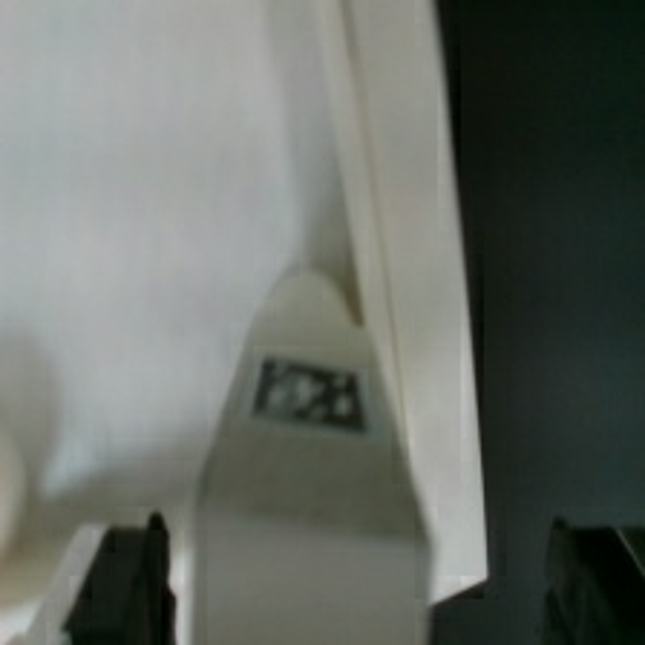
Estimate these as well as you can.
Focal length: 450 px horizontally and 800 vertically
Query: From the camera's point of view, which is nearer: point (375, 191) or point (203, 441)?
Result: Point (375, 191).
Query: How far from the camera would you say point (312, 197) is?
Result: Around 5.6 inches.
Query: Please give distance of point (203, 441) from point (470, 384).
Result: Around 3.4 inches.
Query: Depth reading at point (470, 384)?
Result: Around 5.0 inches.
